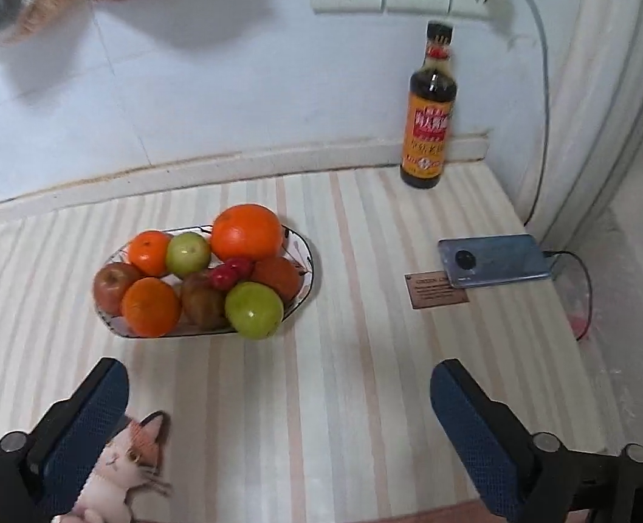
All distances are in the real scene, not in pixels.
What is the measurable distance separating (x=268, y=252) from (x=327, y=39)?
0.28 metres

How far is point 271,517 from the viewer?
0.984 ft

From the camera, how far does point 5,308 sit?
43.1 cm

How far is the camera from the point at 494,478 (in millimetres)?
74

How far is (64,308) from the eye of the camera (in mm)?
435

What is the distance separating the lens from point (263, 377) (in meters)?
0.39

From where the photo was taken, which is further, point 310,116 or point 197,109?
point 310,116

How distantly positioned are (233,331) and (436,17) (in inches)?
18.48

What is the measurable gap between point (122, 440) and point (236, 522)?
15.5 cm

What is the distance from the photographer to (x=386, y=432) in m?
0.35

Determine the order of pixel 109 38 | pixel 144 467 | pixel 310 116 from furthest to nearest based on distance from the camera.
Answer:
1. pixel 310 116
2. pixel 109 38
3. pixel 144 467

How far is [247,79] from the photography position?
1.477 ft

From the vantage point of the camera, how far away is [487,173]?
0.58 metres

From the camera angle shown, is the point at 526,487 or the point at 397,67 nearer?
the point at 526,487

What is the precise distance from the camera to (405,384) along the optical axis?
382mm

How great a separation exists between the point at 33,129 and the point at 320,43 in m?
0.45

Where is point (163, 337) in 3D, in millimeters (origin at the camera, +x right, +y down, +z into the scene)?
(-186, 91, 413)

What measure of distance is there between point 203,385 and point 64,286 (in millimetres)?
277

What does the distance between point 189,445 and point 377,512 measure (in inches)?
7.97

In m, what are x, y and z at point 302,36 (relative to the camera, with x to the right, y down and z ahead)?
(-0.017, -0.280, 0.410)

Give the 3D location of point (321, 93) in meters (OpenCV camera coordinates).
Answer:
(0.005, -0.231, 0.484)

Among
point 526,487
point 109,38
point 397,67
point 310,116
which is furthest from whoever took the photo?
point 310,116
